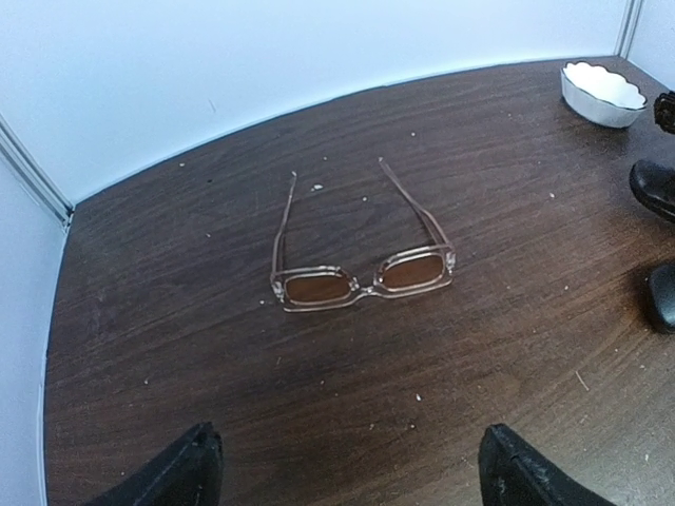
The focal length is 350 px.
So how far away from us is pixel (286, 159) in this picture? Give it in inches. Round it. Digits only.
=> 16
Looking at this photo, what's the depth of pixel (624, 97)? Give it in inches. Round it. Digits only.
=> 15
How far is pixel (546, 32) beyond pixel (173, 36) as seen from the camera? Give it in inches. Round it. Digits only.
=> 5
